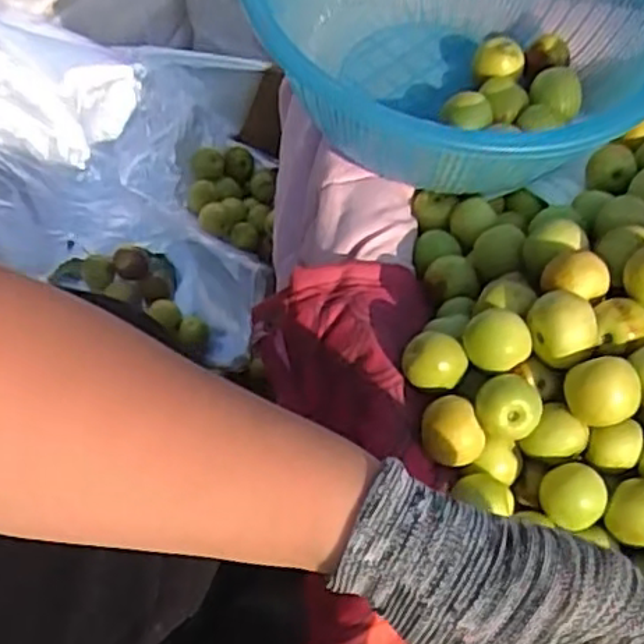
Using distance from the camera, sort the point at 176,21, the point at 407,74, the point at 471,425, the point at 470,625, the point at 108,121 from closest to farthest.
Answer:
the point at 470,625 < the point at 471,425 < the point at 407,74 < the point at 108,121 < the point at 176,21

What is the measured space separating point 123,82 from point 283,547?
734 mm

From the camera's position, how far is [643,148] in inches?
20.49

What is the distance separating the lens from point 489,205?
0.523m

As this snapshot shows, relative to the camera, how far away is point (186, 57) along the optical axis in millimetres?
913

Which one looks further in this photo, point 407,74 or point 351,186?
point 407,74

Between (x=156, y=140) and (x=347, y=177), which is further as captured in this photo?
(x=156, y=140)

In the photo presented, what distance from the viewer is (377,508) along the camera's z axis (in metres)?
0.252

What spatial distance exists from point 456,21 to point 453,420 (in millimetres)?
353

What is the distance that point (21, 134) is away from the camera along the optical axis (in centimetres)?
86.8

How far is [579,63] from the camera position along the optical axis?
59.2 centimetres

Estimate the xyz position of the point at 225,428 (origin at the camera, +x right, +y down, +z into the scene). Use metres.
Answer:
(-0.034, 0.038, 0.274)

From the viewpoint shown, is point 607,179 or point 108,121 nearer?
point 607,179

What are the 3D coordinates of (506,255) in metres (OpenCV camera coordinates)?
(0.110, -0.037, 0.466)

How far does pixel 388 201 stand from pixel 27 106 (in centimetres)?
52.9

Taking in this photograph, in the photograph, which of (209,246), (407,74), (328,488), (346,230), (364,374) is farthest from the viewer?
(209,246)

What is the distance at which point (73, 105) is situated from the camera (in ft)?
2.932

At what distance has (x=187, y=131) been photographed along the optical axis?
931mm

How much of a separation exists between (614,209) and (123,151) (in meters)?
0.605

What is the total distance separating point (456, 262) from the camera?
1.587 feet

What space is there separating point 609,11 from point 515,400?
33.9 centimetres

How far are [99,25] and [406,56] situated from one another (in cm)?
54.6

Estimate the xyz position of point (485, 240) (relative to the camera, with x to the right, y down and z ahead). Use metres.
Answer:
(0.101, -0.048, 0.485)
